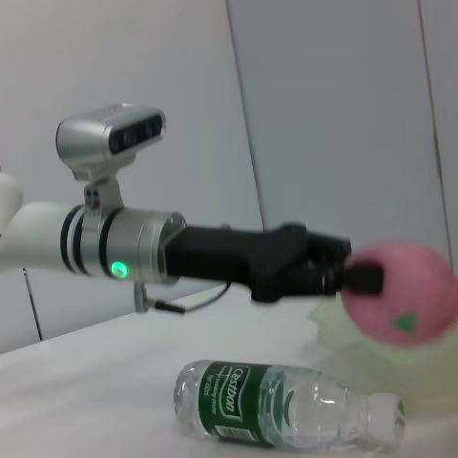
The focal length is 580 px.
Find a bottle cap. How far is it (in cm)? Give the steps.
Location: (386, 409)
Endpoints: (369, 419), (404, 420)
Apparent span = sqrt((404 - 369)^2 + (420 - 419)^2) = 35 px
Real span: about 2.3 cm
Depth = focal length * real span / apparent span = 580 * 2.3 / 35 = 38.1 cm
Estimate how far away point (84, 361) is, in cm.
73.1
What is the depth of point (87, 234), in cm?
46.4
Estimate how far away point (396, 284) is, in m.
0.40
